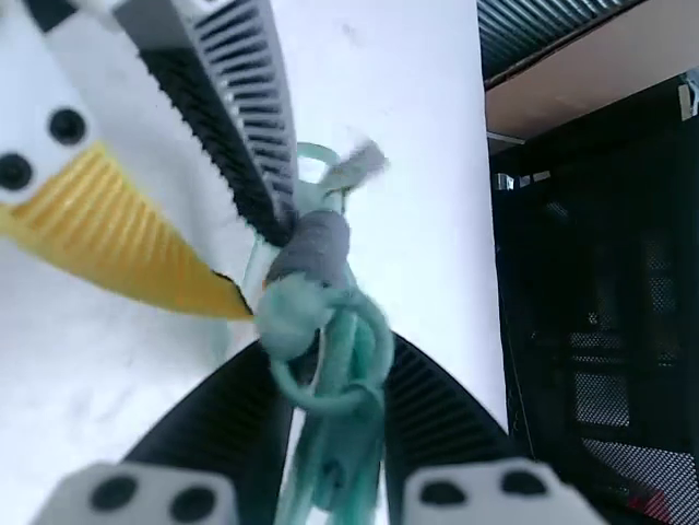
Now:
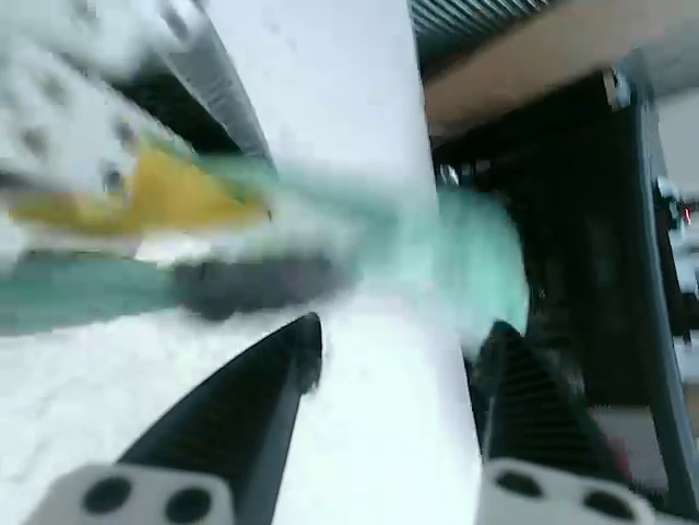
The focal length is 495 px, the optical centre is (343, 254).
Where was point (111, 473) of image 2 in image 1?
on the gripper
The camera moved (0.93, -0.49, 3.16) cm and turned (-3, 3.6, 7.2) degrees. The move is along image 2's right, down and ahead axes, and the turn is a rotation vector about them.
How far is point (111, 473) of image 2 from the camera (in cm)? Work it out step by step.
In image 1: it moves with the camera, so can't triangulate
Depth ~ 8.0 cm
